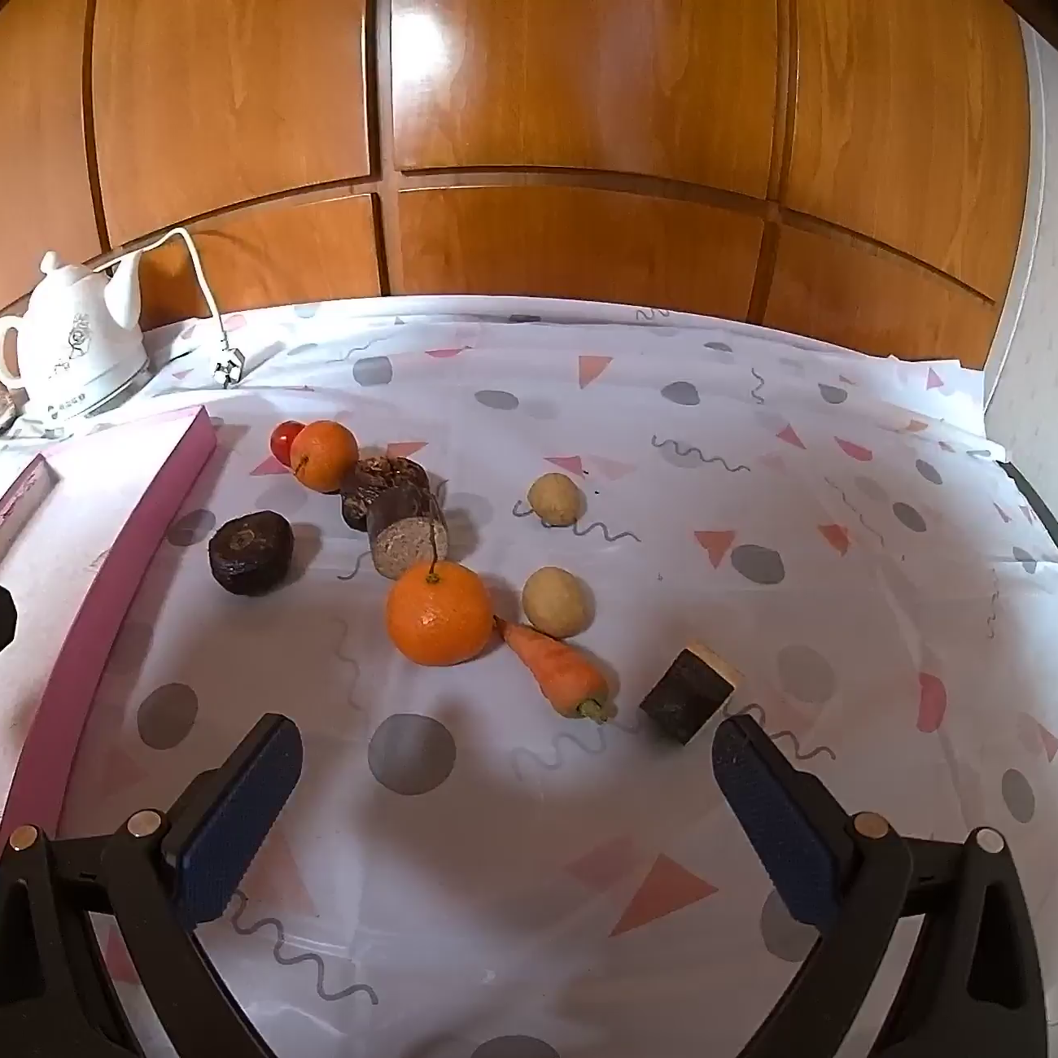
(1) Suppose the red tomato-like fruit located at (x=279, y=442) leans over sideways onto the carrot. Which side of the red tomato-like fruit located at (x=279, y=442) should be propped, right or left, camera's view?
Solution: right
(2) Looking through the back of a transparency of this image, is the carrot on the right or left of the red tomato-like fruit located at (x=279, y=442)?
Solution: left
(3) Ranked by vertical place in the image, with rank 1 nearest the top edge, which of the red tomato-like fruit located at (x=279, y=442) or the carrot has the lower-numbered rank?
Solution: the red tomato-like fruit
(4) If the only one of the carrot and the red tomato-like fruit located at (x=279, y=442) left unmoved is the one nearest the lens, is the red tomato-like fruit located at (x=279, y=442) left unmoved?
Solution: no
